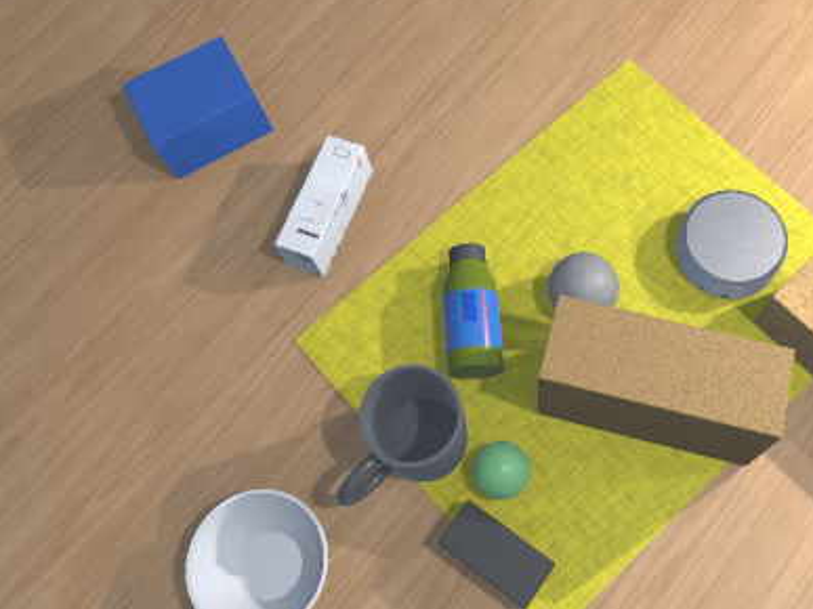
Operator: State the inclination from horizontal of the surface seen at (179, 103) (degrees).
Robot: 0°.
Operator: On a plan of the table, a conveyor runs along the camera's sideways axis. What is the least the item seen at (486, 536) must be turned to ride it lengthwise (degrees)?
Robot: 37°.
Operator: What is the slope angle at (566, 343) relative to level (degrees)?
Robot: 0°.
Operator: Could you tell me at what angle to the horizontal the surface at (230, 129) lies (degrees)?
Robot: 90°.
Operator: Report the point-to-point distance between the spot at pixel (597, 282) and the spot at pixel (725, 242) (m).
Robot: 0.113 meters.
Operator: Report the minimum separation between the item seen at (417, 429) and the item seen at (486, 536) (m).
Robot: 0.028 meters.
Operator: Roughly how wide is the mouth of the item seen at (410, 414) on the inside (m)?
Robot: 0.066 meters.
